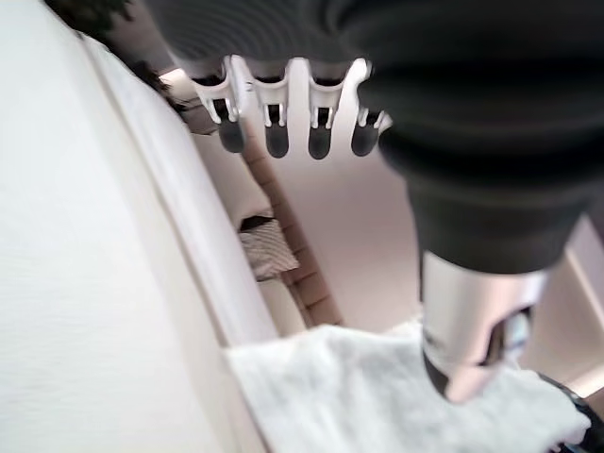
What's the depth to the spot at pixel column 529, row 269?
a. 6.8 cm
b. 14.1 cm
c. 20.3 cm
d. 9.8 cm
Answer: a
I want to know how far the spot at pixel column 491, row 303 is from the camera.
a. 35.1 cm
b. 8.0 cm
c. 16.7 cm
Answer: b
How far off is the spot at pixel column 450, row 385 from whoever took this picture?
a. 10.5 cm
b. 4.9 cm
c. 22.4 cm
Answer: a
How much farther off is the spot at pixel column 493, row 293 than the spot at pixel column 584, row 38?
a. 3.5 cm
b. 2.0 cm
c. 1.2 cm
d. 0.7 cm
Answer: a
